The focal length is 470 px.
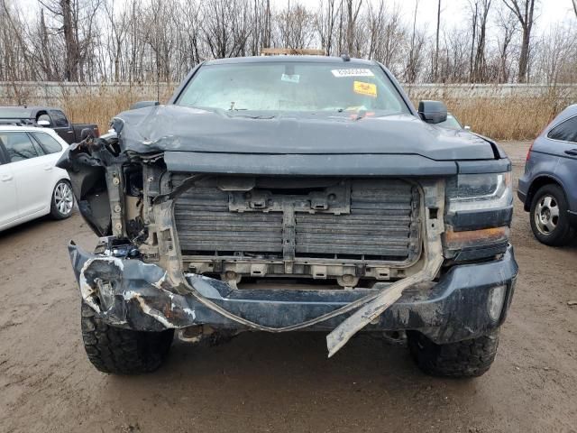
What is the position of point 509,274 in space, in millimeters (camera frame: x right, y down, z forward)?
(1040, 273, 2230)

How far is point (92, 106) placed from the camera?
1467 centimetres

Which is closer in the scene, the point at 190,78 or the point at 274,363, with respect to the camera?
the point at 274,363

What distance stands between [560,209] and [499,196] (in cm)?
381

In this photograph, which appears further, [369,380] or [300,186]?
[369,380]

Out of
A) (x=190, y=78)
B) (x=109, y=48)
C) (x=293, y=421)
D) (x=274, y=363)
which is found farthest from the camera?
(x=109, y=48)

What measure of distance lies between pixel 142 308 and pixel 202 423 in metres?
0.76

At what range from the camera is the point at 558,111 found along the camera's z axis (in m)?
16.9

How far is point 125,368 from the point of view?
277cm

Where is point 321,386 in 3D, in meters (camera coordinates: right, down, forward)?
(0.19, 1.01, 2.81)

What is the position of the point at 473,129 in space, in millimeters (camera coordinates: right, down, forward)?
(6535, -3069, 16750)

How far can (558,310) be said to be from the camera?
391 centimetres

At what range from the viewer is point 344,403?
265 centimetres

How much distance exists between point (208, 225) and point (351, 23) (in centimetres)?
2175

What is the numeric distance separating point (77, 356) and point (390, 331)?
6.88 ft

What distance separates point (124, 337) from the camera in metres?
2.64

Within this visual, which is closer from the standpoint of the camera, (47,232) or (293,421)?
(293,421)

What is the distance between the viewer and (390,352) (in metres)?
3.21

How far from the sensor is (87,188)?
97.4 inches

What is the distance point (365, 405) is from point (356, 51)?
21708mm

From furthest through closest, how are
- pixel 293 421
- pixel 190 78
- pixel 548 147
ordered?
pixel 548 147
pixel 190 78
pixel 293 421

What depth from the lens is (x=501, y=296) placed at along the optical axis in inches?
86.9

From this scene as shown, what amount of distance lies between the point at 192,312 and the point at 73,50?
23.1 metres
